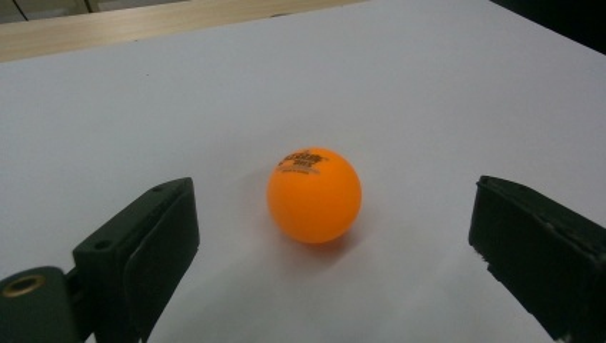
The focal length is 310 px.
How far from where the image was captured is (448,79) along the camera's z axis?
25.0 cm

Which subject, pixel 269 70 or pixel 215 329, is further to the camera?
pixel 269 70

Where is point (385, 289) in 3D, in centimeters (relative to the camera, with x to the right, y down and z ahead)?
(3.5, 5.0, 13.1)

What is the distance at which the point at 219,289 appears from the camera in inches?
4.82

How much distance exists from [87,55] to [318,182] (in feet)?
0.64

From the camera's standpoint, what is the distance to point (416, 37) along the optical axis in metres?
0.29

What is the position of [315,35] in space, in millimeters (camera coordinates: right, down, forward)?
(10, -118, 267)

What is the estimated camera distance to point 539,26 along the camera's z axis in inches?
13.69

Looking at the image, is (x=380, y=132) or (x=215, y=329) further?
(x=380, y=132)

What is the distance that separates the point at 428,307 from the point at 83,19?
34.7 cm

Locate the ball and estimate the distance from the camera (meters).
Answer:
(315, 195), 0.116 meters

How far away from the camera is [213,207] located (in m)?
0.15

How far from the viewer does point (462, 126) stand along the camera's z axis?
0.21 meters

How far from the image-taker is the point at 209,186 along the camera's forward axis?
153mm

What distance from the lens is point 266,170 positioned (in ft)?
0.54

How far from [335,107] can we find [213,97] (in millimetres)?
79

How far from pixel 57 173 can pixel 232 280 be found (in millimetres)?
100

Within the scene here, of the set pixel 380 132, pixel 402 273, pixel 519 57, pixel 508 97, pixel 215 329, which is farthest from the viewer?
pixel 519 57
